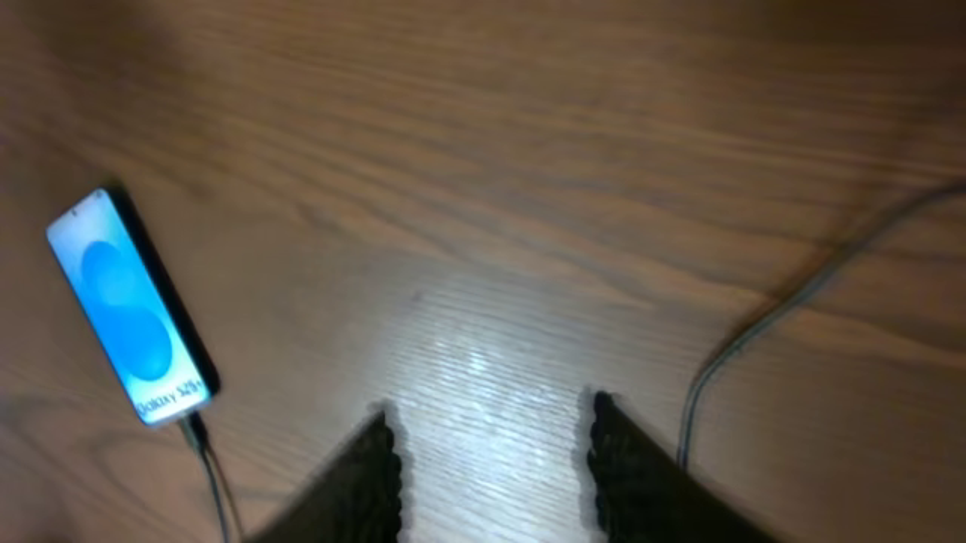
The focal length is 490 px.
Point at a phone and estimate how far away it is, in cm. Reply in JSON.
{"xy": [106, 254], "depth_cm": 32.3}
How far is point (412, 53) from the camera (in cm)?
25.1
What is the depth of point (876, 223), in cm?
20.9
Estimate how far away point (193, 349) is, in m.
0.32
